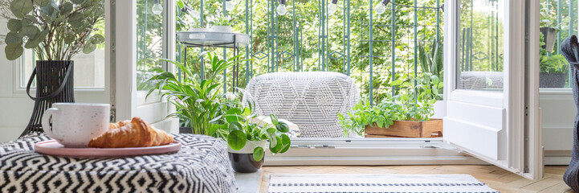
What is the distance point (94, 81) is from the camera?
9.64 ft

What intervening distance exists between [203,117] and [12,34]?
84cm

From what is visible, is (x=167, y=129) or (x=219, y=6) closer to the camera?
(x=167, y=129)

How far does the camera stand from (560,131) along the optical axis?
105 inches

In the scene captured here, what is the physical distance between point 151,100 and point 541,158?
1495mm

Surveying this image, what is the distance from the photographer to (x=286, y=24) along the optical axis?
6086mm

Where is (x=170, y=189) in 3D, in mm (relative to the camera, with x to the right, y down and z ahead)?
(-179, 140, 784)

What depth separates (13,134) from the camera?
9.45 feet

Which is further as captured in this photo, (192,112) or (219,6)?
(219,6)

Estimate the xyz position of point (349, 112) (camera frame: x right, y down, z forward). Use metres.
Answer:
(0.43, 0.12, 3.71)

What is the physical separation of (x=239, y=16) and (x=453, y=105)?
453 cm

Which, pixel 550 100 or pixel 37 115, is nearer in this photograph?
pixel 37 115

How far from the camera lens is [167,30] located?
7.92 feet

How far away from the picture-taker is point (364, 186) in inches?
81.0

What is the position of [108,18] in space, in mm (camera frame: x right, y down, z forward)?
(-613, -262, 1757)

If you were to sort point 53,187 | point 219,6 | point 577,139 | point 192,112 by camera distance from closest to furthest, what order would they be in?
1. point 53,187
2. point 577,139
3. point 192,112
4. point 219,6

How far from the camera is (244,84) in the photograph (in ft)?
21.8

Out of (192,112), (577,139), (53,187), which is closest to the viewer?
(53,187)

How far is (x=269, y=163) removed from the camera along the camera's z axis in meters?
2.62

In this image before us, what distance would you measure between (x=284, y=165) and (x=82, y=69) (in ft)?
4.28

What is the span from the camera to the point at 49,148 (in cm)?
88

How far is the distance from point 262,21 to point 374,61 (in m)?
1.47

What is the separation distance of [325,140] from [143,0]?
1.25 metres
